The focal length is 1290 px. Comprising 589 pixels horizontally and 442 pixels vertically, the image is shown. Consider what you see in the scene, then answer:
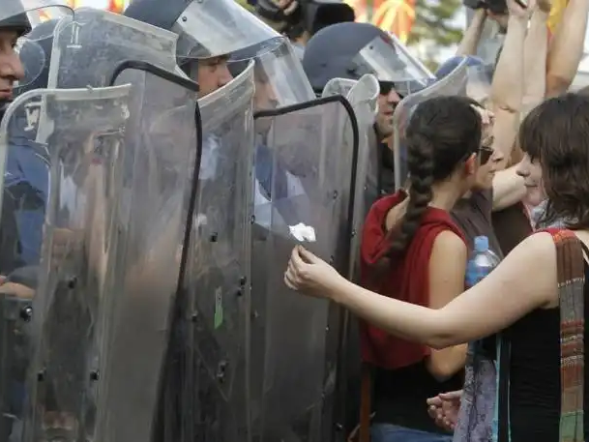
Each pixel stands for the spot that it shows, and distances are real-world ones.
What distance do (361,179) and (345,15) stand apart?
2500mm

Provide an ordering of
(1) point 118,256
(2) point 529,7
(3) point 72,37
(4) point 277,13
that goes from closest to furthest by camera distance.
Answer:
(1) point 118,256 < (3) point 72,37 < (2) point 529,7 < (4) point 277,13

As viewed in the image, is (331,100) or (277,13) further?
(277,13)

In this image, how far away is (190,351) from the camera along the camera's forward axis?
351 cm

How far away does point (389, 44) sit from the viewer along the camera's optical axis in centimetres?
525

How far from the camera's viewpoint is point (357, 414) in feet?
14.9

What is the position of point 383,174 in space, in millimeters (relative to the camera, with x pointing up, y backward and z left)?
(180, -5014, -345)

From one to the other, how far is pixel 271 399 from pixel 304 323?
264mm

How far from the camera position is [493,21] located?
7.27 m

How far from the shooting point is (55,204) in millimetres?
2897

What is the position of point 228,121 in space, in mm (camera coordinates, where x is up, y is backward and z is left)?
(277, -3606, 183)

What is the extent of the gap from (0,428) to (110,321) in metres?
0.36

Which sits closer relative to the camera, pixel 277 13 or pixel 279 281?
pixel 279 281

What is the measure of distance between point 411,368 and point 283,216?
2.01 feet

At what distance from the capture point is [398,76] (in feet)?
16.8

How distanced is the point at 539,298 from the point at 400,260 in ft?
3.11

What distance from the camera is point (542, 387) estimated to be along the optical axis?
3.04 m

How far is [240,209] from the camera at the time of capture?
3.69 metres

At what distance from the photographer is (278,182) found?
403 centimetres

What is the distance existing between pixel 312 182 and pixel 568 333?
1.37m

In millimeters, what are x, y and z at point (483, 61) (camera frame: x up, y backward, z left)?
(790, -6390, -933)

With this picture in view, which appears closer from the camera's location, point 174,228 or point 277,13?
point 174,228

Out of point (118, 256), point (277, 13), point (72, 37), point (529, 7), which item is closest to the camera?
point (118, 256)
